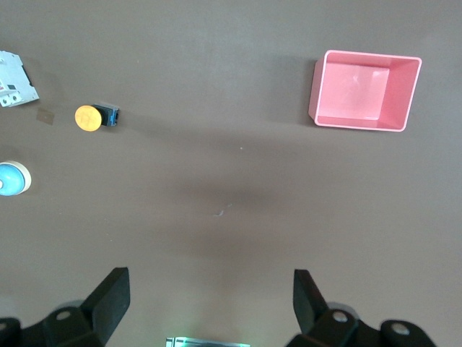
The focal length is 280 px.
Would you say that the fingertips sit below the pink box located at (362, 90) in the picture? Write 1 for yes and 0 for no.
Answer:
1
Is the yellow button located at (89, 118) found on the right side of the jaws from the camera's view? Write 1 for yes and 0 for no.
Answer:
0
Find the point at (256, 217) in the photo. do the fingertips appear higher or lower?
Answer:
lower
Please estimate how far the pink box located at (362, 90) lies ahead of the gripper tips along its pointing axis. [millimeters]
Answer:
approximately 340 mm
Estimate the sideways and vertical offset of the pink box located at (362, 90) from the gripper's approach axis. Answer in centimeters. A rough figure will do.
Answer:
right by 24 cm, up by 17 cm
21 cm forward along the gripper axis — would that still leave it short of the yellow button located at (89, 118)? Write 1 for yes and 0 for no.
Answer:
1
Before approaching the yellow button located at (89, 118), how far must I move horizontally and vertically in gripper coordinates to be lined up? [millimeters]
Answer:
left by 204 mm, up by 113 mm
